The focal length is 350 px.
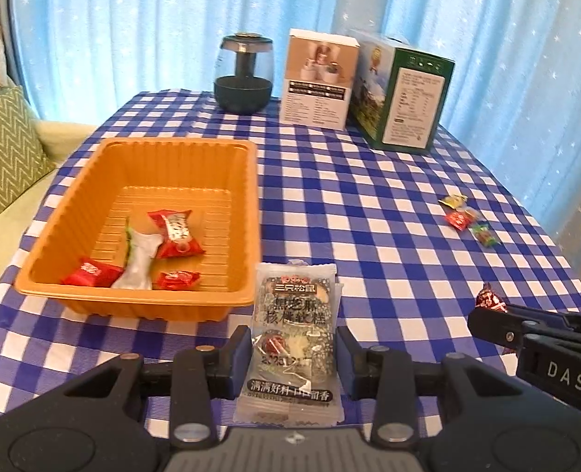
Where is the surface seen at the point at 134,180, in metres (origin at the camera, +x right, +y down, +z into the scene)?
(-0.216, -0.079, 0.443)

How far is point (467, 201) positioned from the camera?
53.7cm

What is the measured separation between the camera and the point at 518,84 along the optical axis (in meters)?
0.757

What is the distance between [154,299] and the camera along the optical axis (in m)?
0.240

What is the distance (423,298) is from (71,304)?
36.0 cm

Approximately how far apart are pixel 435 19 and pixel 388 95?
15.12 inches

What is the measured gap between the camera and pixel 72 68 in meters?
0.994

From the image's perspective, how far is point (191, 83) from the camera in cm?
98.7

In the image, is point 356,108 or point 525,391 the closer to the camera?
point 525,391

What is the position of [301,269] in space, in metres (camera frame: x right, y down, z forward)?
(0.005, 0.017, 0.173)

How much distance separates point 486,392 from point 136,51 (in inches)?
46.85

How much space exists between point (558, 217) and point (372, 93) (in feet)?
3.124

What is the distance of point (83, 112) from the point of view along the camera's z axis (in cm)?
111.1

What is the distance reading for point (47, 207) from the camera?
0.386 metres

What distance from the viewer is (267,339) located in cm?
14.4

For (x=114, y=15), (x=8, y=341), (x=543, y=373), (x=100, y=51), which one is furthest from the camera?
(x=100, y=51)

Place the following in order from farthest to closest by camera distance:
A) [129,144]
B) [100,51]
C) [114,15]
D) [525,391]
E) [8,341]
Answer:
1. [100,51]
2. [114,15]
3. [129,144]
4. [8,341]
5. [525,391]

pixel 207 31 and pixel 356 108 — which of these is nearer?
pixel 356 108

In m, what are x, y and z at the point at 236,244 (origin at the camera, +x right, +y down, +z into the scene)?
(-0.055, 0.008, 0.348)

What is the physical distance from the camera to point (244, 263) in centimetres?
29.0

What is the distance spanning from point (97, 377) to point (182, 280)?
0.245 meters

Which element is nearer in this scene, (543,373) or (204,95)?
(543,373)

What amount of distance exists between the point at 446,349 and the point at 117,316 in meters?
0.323
